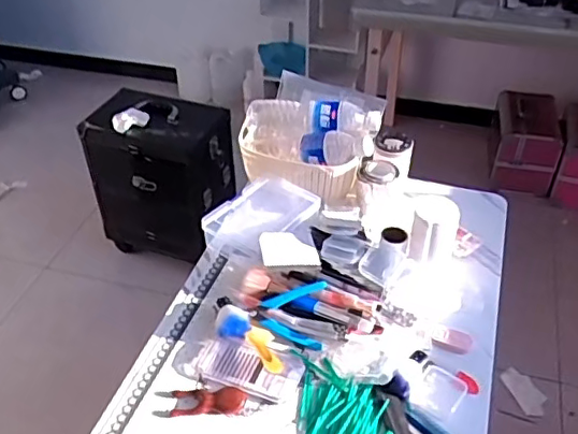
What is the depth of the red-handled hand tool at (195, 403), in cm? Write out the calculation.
Edge pixels: (158, 395), (246, 393)
Actual size parallel to the image plane: about 10.9 cm
Size in the image = sqrt((246 - 158)^2 + (395 - 393)^2) = 88 px
Focal length: about 620 px
Distance = focal length * actual size / size in the image = 620 * 10.9 / 88 = 76.8 cm
